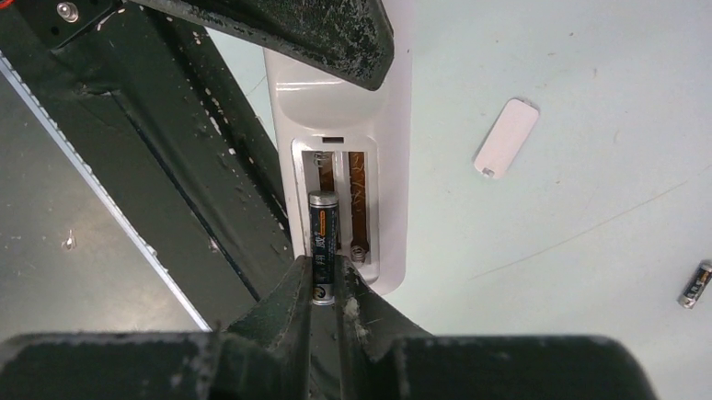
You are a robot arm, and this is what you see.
Is the dark battery at pixel (323, 199) less than 2 inches from where the fingers end? Answer yes or no.
yes
